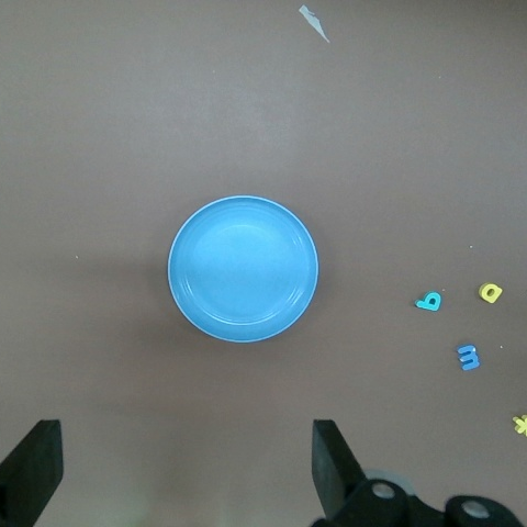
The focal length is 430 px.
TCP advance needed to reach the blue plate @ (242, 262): 0.414 metres.
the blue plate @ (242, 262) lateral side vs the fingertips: Right.
